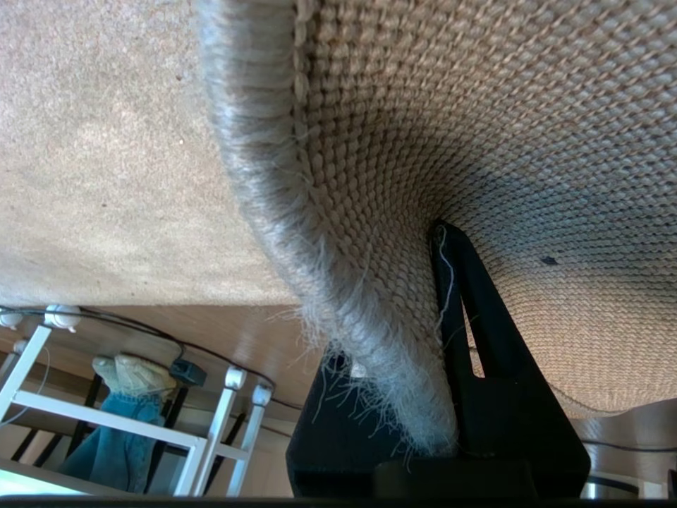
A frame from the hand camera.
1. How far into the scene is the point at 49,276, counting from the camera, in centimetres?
around 65.3cm
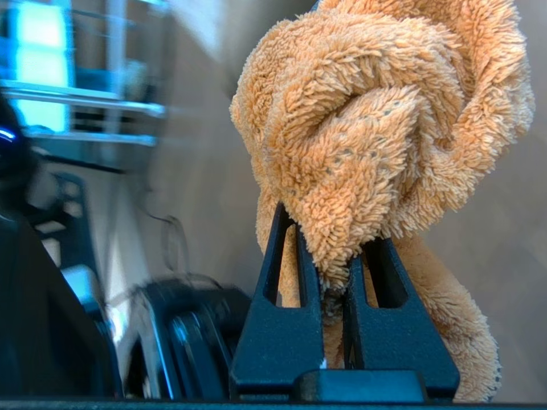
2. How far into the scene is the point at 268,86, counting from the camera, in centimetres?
around 11.0cm
